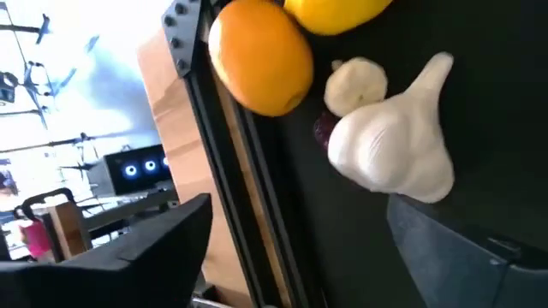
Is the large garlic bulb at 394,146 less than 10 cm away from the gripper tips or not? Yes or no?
Yes
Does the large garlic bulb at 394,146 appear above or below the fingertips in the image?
Above
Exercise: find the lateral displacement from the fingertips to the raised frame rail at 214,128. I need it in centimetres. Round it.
Left: 7 cm
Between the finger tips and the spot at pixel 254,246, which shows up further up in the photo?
The finger tips
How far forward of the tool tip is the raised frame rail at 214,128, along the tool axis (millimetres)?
148 mm
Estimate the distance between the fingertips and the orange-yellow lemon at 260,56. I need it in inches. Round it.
3 in
